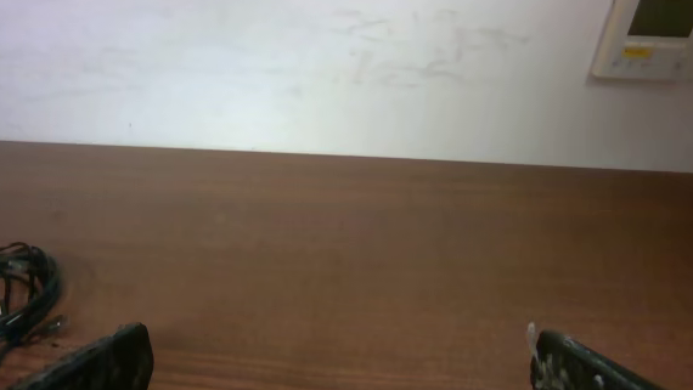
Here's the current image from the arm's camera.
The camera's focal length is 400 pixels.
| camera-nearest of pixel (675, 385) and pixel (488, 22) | Pixel (675, 385) |
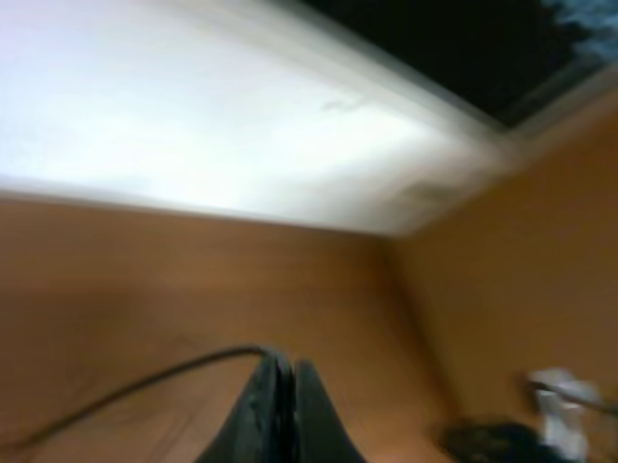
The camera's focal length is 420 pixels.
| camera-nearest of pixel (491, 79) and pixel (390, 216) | Pixel (491, 79) |
